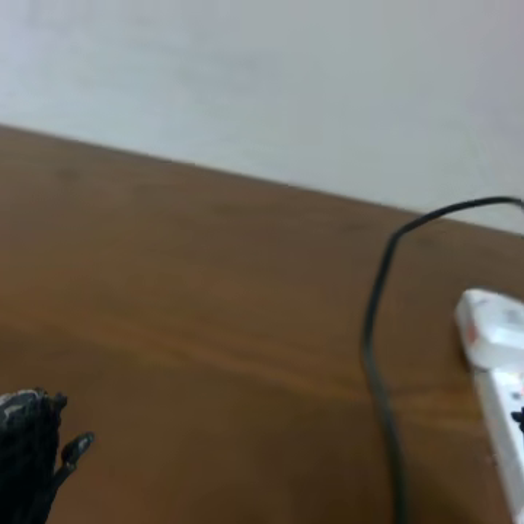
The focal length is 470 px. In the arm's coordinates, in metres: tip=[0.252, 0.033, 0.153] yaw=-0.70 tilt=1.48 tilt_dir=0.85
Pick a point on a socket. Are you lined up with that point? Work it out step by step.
Socket: pixel (508, 408)
Going straight down, the gripper lands: below the image
Gap right in the image ≈ 0.168 m
Gap up in the image ≈ 0.155 m
Image right, in the arm's axes = (cos(yaw), sin(yaw)) = (cos(-0.70), sin(-0.70)) = (0.765, -0.644)
Image up, in the arm's axes = (-sin(yaw), cos(yaw)) = (0.644, 0.765)
Move = gap right × image right + gap up × image up = 0.168 × (0.765, -0.644) + 0.155 × (0.644, 0.765) = (0.228, 0.010) m
New position = tip + move = (0.252, 0.033) + (0.228, 0.010) = (0.480, 0.043) m
Length of the move = √(0.228² + 0.010²) = 0.228 m
Lined up (within 0.02 m)? 0.228 ≥ 0.02, so no
